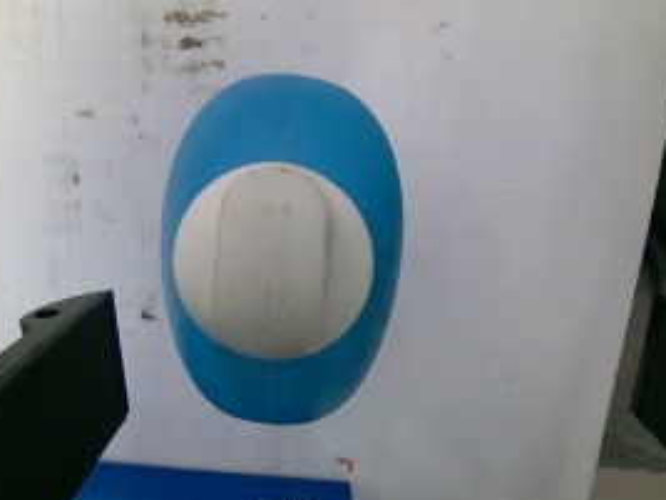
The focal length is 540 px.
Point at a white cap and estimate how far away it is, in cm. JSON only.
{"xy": [274, 252], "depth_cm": 7.8}
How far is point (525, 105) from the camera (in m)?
0.265
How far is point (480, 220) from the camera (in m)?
0.277
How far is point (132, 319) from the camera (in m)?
0.282
